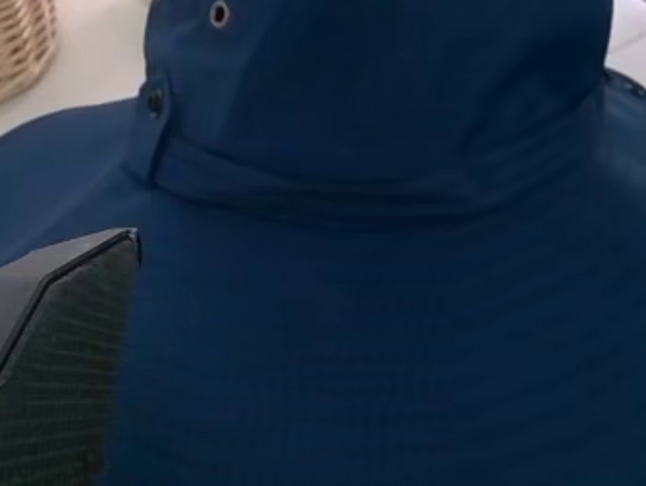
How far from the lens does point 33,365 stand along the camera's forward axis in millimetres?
73

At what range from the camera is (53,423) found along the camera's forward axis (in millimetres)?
76

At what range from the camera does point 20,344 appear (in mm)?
71

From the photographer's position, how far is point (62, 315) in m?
0.080
